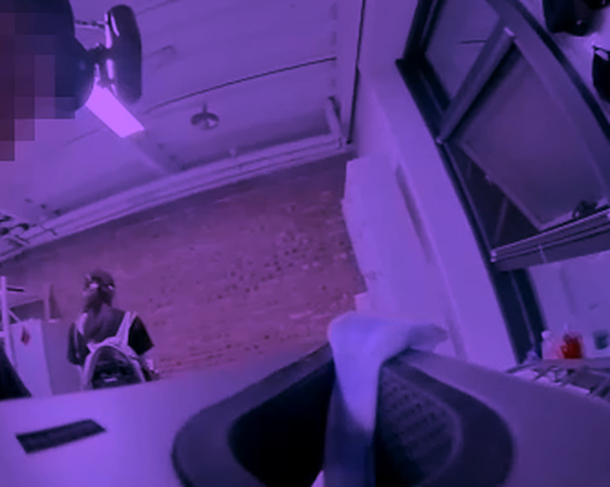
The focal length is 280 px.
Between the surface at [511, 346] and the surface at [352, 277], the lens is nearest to the surface at [511, 346].
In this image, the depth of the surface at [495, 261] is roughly 1.3 m.
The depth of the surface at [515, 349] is 1.2 m.
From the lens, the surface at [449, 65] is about 1.3 m away.
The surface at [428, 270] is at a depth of 1.4 m.
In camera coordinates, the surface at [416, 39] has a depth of 1.4 m.
